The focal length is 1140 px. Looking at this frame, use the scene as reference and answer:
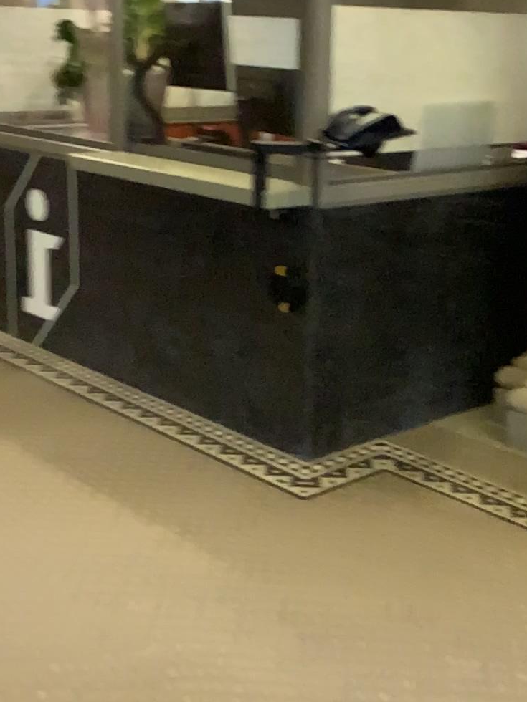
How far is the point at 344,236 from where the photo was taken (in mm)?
3987

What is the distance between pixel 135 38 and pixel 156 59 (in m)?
0.13

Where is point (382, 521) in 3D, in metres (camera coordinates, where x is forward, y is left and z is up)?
(3.62, -0.38, -0.54)

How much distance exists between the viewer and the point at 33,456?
160 inches

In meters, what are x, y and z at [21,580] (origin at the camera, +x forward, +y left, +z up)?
(3.19, 0.66, -0.63)

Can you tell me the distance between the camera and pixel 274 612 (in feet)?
9.98

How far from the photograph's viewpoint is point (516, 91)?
14.8ft

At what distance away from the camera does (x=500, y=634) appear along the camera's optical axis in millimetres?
2940

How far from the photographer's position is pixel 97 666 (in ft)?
9.14

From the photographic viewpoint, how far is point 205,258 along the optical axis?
432 cm

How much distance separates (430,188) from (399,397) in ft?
2.65

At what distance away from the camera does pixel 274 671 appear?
2.77 meters

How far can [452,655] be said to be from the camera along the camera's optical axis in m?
2.84

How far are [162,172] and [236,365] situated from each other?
771 mm

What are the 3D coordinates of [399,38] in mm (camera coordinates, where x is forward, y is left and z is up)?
(3993, -481, 1117)
